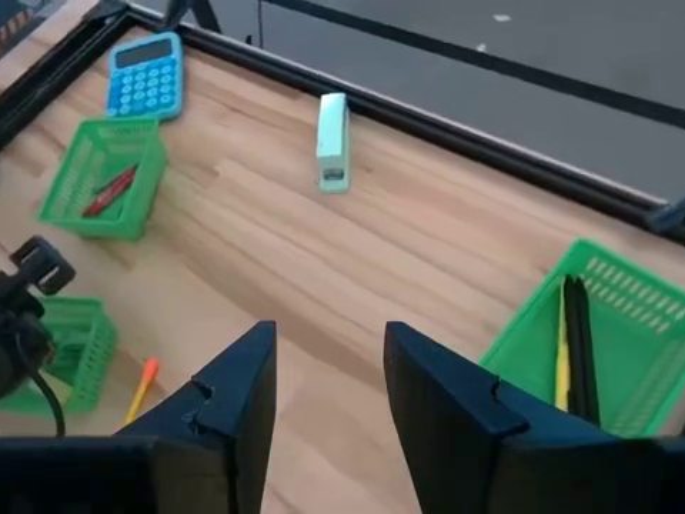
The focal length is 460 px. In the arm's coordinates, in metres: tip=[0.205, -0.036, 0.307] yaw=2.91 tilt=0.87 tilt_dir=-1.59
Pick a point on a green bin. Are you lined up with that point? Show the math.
Green bin: at (74, 320)
Spot straight below the gripper: (395, 457)
Offset right in the picture ≈ -0.317 m
Offset up in the picture ≈ 0.136 m
Picture right, in the arm's axes = (cos(yaw), sin(yaw)) = (cos(2.91), sin(2.91)) = (-0.973, 0.230)
Picture up, in the arm's axes = (-sin(yaw), cos(yaw)) = (-0.230, -0.973)
Move = offset right × picture right + offset up × picture up = -0.317 × (-0.973, 0.230) + 0.136 × (-0.230, -0.973) = (0.277, -0.205) m
Goal = tip + move = (0.205, -0.036) + (0.277, -0.205) = (0.482, -0.241) m
Length of the move = √(0.277² + (-0.205)²) = 0.345 m
Lined up (within 0.02 m)? 0.345 ≥ 0.02, so no
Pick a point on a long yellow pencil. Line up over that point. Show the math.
Long yellow pencil: at (150, 369)
Spot straight below the gripper: (395, 457)
Offset right in the picture ≈ -0.234 m
Offset up in the picture ≈ 0.086 m
Picture right, in the arm's axes = (cos(yaw), sin(yaw)) = (cos(2.91), sin(2.91)) = (-0.973, 0.230)
Picture up, in the arm's axes = (-sin(yaw), cos(yaw)) = (-0.230, -0.973)
Move = offset right × picture right + offset up × picture up = -0.234 × (-0.973, 0.230) + 0.086 × (-0.230, -0.973) = (0.208, -0.137) m
Goal = tip + move = (0.205, -0.036) + (0.208, -0.137) = (0.413, -0.173) m
Length of the move = √(0.208² + (-0.137)²) = 0.249 m
Lined up before the move (within 0.02 m)? 0.249 ≥ 0.02, so no
